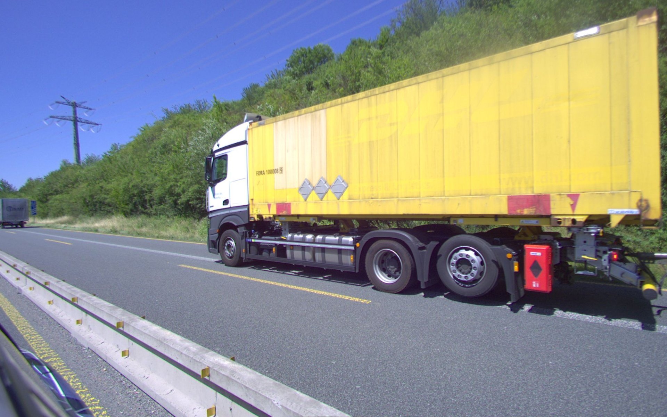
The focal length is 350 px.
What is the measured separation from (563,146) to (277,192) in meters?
5.48

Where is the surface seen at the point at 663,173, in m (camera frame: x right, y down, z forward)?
(3.60, -0.35, 3.73)

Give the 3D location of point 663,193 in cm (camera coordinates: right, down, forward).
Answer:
(360, -15, 373)

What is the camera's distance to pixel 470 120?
5.03m

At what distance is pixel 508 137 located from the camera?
15.4 feet

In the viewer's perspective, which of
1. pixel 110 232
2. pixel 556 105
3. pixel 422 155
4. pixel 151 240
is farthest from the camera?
pixel 110 232

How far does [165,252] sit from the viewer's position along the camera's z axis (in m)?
13.5

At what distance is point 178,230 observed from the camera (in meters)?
23.6

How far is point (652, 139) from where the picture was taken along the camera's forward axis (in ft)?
12.4

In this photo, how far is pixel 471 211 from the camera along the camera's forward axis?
199 inches

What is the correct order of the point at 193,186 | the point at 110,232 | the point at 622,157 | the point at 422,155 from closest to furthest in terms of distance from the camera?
1. the point at 622,157
2. the point at 422,155
3. the point at 193,186
4. the point at 110,232

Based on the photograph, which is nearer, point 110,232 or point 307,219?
point 307,219

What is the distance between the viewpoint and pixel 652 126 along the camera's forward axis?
3779 mm

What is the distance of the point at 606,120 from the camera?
13.3 ft

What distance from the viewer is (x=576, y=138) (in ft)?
13.8

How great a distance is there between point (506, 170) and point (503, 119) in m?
0.68

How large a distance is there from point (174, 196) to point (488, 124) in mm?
23888

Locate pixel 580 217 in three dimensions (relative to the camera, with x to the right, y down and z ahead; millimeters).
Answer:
(3115, 124, 4285)

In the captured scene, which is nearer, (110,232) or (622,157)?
(622,157)

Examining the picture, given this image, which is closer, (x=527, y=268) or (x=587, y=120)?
(x=587, y=120)

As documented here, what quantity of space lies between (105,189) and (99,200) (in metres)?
2.86

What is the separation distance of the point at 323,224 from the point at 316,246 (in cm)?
138

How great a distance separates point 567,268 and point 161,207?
28.2m
